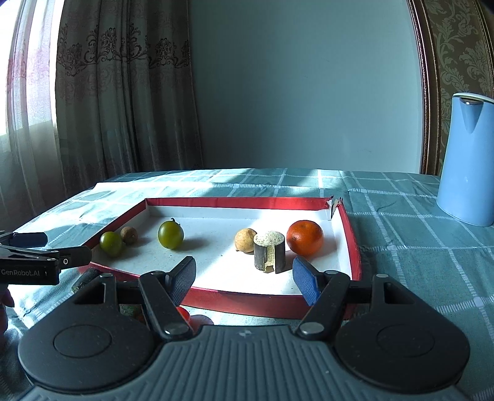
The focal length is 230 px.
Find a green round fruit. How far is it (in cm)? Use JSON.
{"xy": [170, 233], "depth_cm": 27.7}
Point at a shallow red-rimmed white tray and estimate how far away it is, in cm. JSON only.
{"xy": [228, 284], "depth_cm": 22.4}
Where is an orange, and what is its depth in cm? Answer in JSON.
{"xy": [304, 236], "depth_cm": 24.5}
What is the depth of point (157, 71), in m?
1.054
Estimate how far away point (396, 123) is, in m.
0.788
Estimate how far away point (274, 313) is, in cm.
17.2
